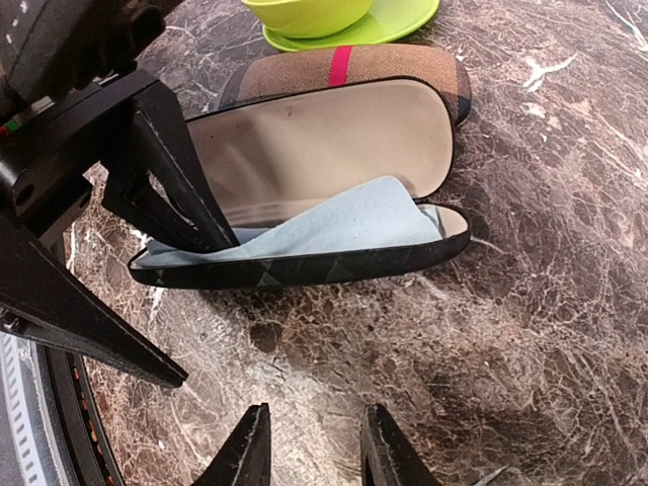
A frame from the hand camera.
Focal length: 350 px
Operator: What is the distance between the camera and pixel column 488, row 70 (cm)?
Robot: ~19.2 centimeters
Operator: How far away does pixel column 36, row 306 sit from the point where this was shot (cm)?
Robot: ~6.6 centimeters
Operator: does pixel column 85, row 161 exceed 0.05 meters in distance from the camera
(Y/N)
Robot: Y
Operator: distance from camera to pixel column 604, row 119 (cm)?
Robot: ~15.2 centimeters
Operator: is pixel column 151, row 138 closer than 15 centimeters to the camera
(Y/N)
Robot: Y
